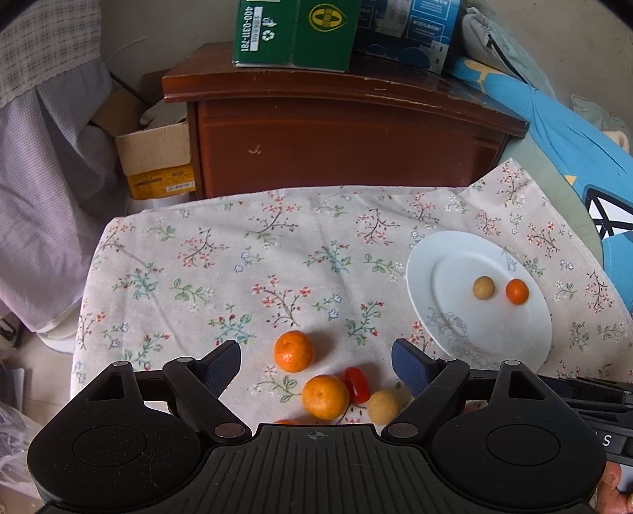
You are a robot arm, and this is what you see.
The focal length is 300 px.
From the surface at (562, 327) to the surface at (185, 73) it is 540 millimeters.
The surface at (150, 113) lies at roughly 482 millimeters from the camera.
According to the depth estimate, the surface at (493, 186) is 391 millimeters from the camera.
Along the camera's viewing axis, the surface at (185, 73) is 217 millimeters out.
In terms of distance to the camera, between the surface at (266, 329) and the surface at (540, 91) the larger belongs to the surface at (540, 91).
